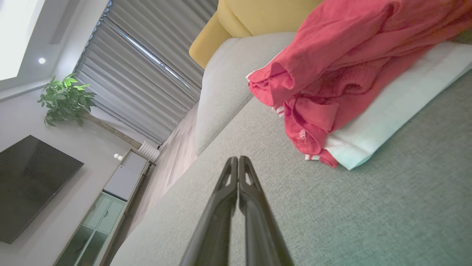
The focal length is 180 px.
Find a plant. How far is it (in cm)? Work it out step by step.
Position in the image: (66, 98)
Edges: (66, 76), (66, 120)
Size in the image = 120 - 76 = 44 px
True size ≈ 67.4 cm
Distance from the camera = focal length * true size / size in the image = 180 * 67.4 / 44 = 275.7 cm
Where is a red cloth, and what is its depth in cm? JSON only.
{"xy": [363, 38], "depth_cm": 12.0}
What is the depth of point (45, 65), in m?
2.802
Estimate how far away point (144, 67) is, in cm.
329.3
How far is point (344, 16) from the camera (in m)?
0.173
